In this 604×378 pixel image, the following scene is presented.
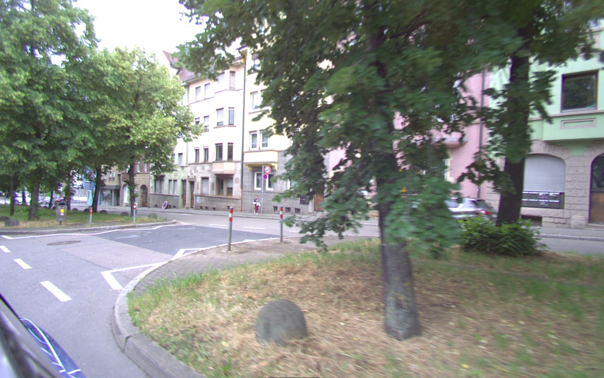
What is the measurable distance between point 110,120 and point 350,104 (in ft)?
55.1

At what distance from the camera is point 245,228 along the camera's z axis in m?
15.1

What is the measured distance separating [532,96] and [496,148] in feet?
1.93

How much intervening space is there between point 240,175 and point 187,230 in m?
14.5

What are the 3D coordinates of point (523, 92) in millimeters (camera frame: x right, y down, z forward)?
(2408, -984, 3343)

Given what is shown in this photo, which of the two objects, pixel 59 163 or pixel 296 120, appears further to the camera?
pixel 59 163

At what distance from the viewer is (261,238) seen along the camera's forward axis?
11.1 meters

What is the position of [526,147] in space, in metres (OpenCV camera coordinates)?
(2.54, -0.43, 3.47)

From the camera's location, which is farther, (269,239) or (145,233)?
(145,233)

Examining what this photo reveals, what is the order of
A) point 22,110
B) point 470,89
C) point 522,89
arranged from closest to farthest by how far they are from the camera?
point 470,89 < point 522,89 < point 22,110

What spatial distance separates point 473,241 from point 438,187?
201 inches

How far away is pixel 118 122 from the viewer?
52.7 feet

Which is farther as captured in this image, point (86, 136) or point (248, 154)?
point (248, 154)

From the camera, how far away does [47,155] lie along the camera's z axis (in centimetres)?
1495

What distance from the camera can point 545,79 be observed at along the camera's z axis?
10.9ft

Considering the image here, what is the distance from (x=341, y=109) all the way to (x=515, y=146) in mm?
2622

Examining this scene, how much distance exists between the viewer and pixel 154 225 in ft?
49.2

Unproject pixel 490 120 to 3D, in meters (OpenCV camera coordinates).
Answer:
(9.54, -3.22, 15.49)

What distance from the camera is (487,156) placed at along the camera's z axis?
135 inches

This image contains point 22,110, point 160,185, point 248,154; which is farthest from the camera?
point 160,185

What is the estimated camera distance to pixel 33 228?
45.3ft

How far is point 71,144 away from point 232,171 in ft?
46.6

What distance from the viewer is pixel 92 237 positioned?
12.0 meters
